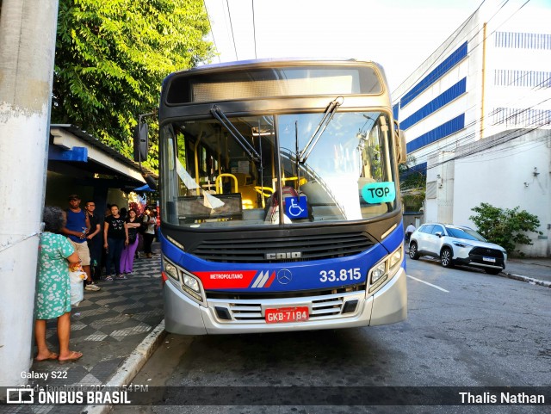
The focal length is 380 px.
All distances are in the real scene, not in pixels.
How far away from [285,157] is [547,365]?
11.9ft

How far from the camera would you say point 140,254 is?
14.6 meters

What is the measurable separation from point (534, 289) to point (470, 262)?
269 cm

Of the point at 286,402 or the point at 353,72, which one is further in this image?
the point at 353,72

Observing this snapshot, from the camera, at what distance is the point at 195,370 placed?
13.0 feet

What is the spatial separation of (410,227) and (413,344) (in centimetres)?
1876

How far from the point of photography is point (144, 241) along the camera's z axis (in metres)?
13.5

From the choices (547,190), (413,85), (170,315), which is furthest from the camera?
(413,85)

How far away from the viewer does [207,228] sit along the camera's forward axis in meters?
3.72

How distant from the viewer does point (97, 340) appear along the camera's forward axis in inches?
179

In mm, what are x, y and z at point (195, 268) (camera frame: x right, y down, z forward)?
(-786, 605, 3662)

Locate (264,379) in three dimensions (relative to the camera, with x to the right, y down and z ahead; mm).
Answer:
(-105, 1681, 3664)

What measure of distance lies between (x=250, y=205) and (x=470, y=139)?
30.4 m

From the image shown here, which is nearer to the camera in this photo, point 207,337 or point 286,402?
point 286,402

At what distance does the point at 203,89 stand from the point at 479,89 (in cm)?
3033

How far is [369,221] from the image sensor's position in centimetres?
377

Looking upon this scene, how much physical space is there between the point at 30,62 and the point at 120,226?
18.5 ft

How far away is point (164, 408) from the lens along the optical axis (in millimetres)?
3166

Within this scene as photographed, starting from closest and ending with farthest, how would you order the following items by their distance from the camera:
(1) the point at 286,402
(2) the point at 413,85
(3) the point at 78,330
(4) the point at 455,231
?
(1) the point at 286,402 → (3) the point at 78,330 → (4) the point at 455,231 → (2) the point at 413,85

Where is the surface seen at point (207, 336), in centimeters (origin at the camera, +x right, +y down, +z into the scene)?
(-92, 177, 512)

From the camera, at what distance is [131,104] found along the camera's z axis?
30.9 feet

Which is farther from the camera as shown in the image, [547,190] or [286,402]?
[547,190]

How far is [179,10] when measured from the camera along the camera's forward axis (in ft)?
30.9
